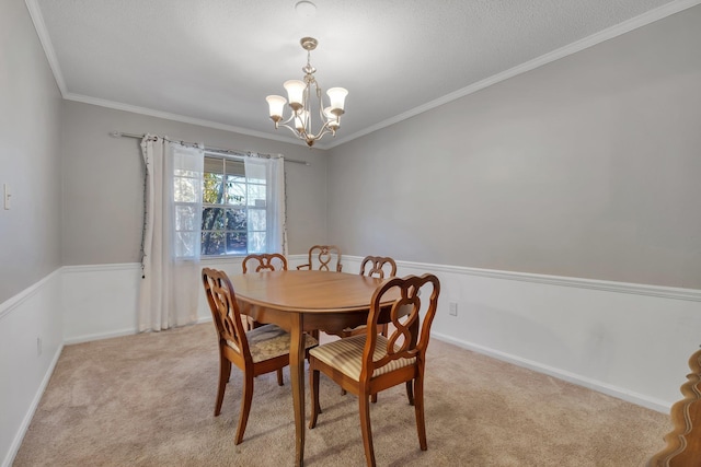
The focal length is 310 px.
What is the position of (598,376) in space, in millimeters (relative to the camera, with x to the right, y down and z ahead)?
(1696, 981, 2096)

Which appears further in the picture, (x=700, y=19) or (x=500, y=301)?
(x=500, y=301)

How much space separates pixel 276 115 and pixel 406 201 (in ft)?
5.96

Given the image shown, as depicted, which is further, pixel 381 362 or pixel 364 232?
pixel 364 232

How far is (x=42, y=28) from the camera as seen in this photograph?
6.48 ft

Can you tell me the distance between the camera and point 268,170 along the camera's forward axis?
4.10 metres

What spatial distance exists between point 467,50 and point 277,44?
1.36 metres

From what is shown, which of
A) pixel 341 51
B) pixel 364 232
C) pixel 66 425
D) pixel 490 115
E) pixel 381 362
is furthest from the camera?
pixel 364 232

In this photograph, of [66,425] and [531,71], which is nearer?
[66,425]

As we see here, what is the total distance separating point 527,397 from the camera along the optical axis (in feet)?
6.64

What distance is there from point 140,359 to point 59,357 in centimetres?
70

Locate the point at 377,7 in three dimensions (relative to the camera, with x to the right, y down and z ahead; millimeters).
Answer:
(157, -1324, 1790)

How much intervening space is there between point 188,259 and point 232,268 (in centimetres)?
53

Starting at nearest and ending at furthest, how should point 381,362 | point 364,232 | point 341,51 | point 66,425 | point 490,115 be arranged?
point 381,362 → point 66,425 → point 341,51 → point 490,115 → point 364,232

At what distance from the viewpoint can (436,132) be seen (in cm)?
310

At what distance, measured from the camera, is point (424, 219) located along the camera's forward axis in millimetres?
3225

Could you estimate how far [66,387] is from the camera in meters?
2.12

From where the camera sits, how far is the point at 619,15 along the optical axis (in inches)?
74.5

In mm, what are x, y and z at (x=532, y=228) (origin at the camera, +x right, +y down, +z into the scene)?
(1439, -43, 2420)

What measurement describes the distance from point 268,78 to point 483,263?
247cm

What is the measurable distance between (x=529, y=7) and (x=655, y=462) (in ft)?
7.32

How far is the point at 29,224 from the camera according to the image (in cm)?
183

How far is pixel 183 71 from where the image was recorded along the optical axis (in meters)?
2.51
